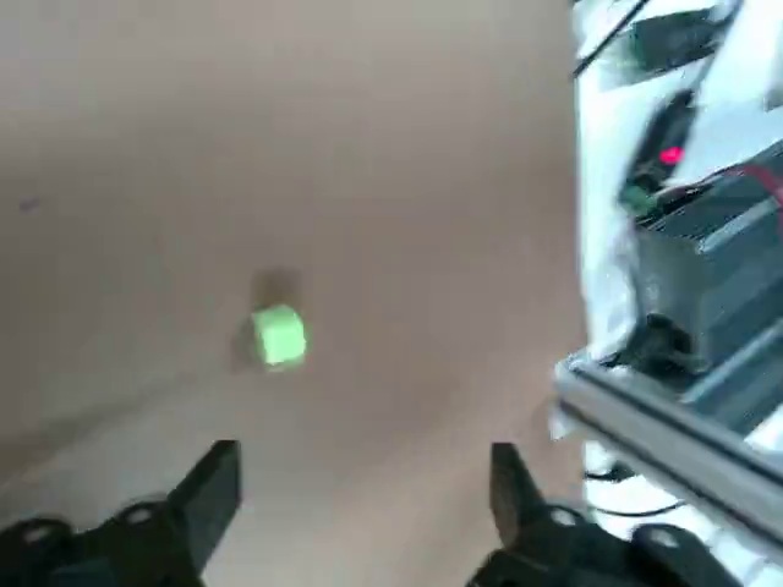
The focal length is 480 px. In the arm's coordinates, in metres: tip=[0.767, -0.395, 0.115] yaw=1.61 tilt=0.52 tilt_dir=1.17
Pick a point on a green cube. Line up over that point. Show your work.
Green cube: at (279, 336)
Going straight down, the gripper lands at: (288, 341)
Error right in the picture ≈ -0.005 m
Error up in the picture ≈ 0.003 m
Picture right, in the arm's axes = (cos(yaw), sin(yaw)) = (cos(1.61), sin(1.61)) = (-0.039, 0.999)
Picture up, in the arm's axes = (-sin(yaw), cos(yaw)) = (-0.999, -0.039)
Move = error right × picture right + error up × picture up = -0.005 × (-0.039, 0.999) + 0.003 × (-0.999, -0.039) = (-0.003, -0.005) m
Goal = tip + move = (0.767, -0.395) + (-0.003, -0.005) = (0.764, -0.400) m
Distance to move = √((-0.003)² + (-0.005)²) = 0.006 m
Lined up before the move (within 0.02 m)? 0.006 < 0.02, so yes
